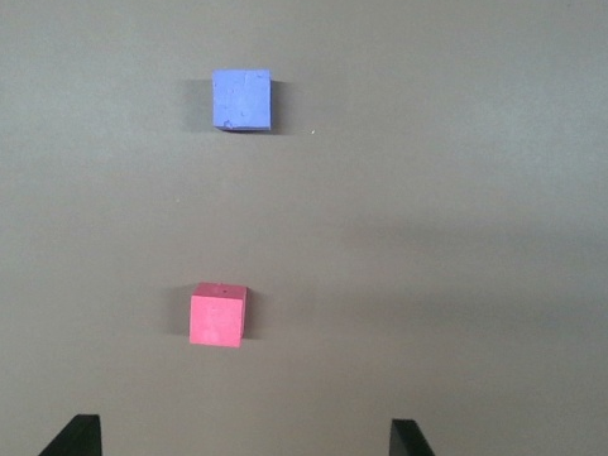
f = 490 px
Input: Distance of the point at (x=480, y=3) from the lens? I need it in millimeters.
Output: Roughly 589 mm from the viewpoint.
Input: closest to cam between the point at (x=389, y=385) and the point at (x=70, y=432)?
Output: The point at (x=70, y=432) is closer.
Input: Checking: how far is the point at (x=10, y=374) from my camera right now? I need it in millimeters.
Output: 618 mm.
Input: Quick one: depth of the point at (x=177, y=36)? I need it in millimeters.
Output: Estimated at 577 mm.
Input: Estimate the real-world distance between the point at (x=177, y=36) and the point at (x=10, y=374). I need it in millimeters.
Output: 486 mm or so.
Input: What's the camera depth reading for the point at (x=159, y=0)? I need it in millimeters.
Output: 571 mm.
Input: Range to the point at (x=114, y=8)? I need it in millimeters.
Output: Depth: 569 mm.
